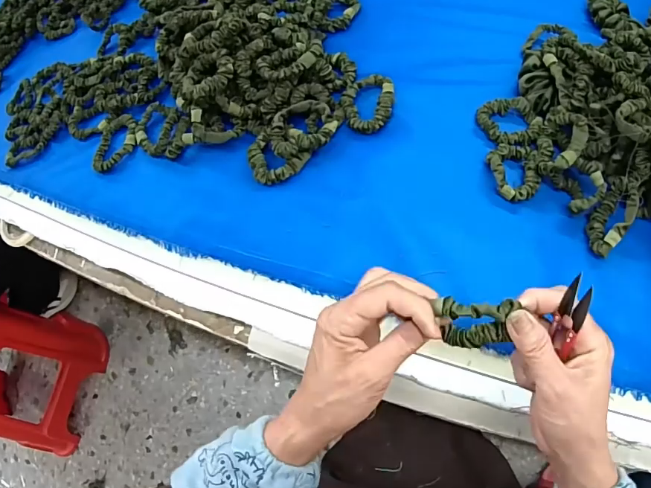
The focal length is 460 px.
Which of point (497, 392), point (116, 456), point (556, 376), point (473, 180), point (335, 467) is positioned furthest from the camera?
point (116, 456)

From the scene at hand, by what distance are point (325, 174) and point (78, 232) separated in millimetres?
296

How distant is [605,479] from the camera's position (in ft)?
0.75

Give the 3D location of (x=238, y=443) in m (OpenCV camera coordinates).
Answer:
(-0.066, 0.138, 0.300)

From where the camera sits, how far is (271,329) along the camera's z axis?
39.9cm

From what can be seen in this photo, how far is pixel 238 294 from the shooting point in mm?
419

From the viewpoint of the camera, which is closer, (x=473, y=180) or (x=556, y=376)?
(x=556, y=376)

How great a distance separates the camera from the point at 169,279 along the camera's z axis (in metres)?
0.44

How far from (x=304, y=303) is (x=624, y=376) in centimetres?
29.8

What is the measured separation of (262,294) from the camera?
16.33 inches

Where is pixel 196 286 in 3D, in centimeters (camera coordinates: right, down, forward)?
(-12.5, 3.9, 42.9)

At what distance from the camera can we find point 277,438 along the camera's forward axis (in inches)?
11.41

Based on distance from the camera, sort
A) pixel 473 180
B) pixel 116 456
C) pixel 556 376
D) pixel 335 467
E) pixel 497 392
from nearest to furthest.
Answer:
pixel 556 376 < pixel 497 392 < pixel 473 180 < pixel 335 467 < pixel 116 456

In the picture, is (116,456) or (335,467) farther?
(116,456)

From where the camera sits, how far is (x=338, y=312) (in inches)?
11.11

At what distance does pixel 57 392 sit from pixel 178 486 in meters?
1.04

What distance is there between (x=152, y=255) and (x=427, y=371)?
29.5 centimetres

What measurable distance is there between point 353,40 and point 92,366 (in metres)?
1.16

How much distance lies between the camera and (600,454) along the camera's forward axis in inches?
9.05

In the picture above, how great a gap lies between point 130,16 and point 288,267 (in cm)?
56.7

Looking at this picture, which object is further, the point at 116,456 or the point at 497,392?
the point at 116,456

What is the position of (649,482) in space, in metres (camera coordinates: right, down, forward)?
(0.397, 0.299, 0.408)

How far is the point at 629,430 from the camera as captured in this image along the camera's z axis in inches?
12.21
